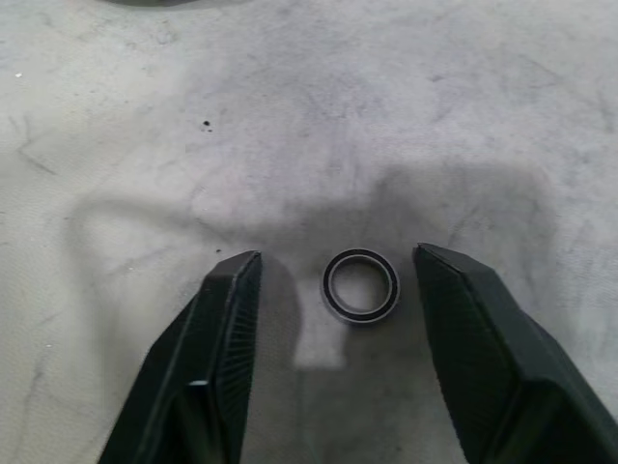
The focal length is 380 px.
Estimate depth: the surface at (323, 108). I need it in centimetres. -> I'd say 12.5cm.
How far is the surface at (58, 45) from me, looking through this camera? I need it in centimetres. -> Depth: 14.0cm.
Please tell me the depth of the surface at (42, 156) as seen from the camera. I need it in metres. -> The surface at (42, 156) sits about 0.119m away.
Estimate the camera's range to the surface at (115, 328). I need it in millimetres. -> The camera is 95mm from the surface at (115, 328).
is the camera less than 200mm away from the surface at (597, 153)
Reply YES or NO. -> YES
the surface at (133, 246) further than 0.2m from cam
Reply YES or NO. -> NO
